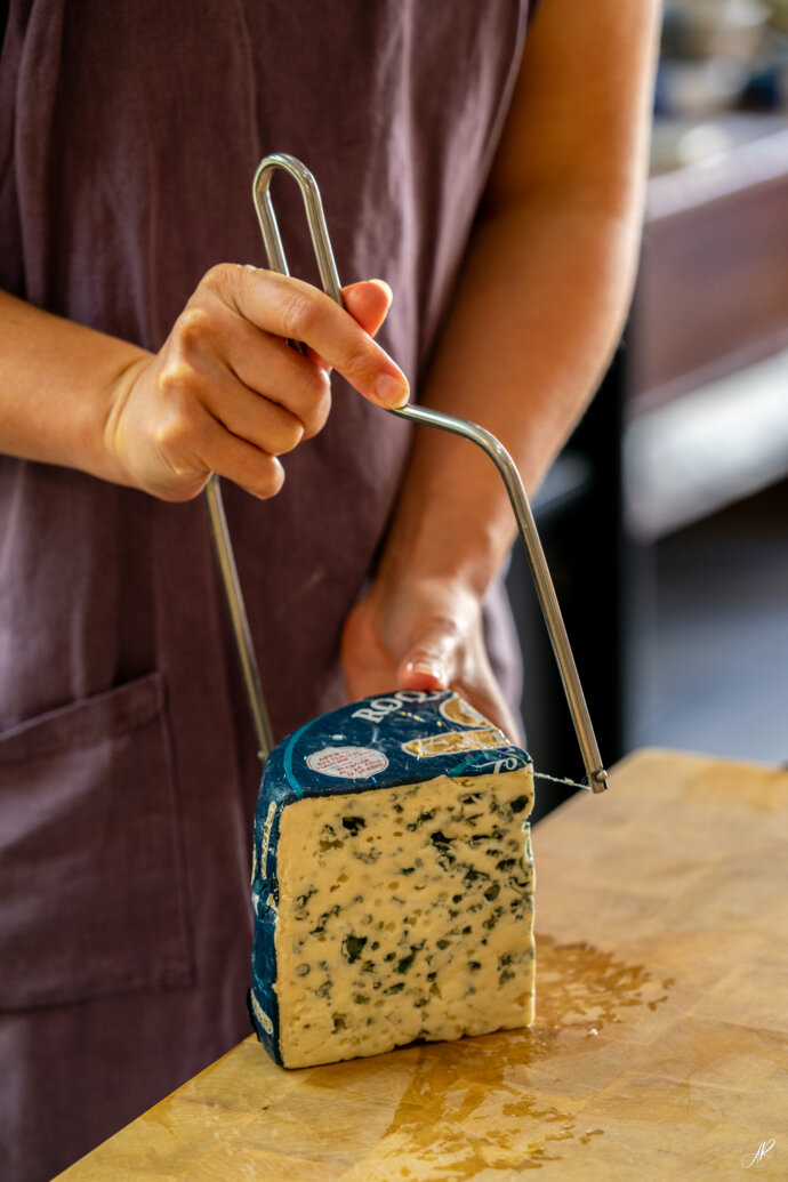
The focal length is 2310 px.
> Work out whether the cheese wire cutter or the point at (397, 614) is the more distant one.
the point at (397, 614)
> Work out whether the point at (190, 460) or the point at (302, 465) is the more distant one.
the point at (302, 465)
> Compute the depth of the wedge of blue cheese in camera coordinates.
approx. 75.2 centimetres
> Does the point at (18, 157) fall at a range of less than 34 centimetres from the camera? Yes or no?
no
> For the log: distance between the wedge of blue cheese seen at (391, 882) and the cheese wire cutter seen at (409, 413)?
approx. 15.5 centimetres
> Next, the distance between the point at (18, 157) and the point at (397, 614).
approx. 21.6 centimetres
